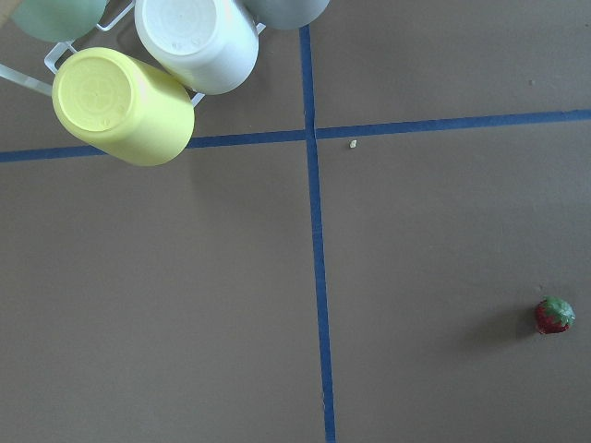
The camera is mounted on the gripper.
Depth estimate for pixel <492, 234>, please. Use centimeters.
40.3
Find the depth of pixel <20, 289>. Use centimeters.
42.2
What's the range from the camera to pixel <16, 397> in centimeters?
42.9
Pixel <243, 373> or pixel <198, 45>, which one's closer?
pixel <198, 45>
please estimate depth for pixel <307, 96>
Use centimeters.
40.2
What's the camera depth reading for pixel <194, 218> in centimeters?
41.2
